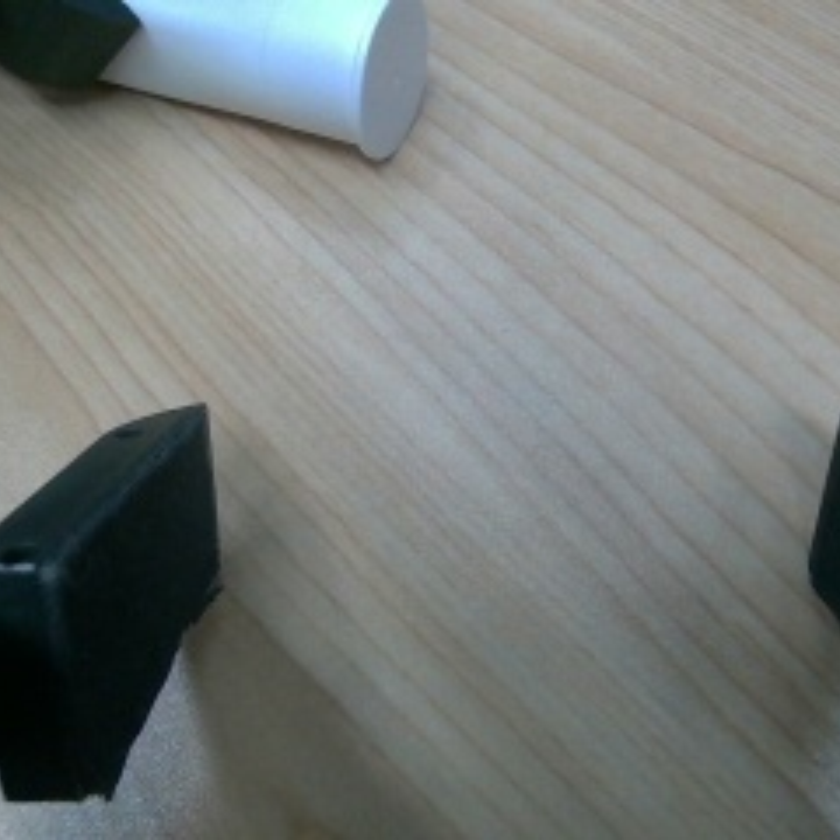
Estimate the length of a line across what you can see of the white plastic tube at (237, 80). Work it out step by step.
Actual size ≈ 5.9 cm
Endpoints: (106, 80), (425, 80)
Size in pixels = 425 - 106 = 319 px
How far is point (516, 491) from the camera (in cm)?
10.5
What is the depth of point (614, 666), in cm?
9.4
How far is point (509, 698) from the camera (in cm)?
9.3
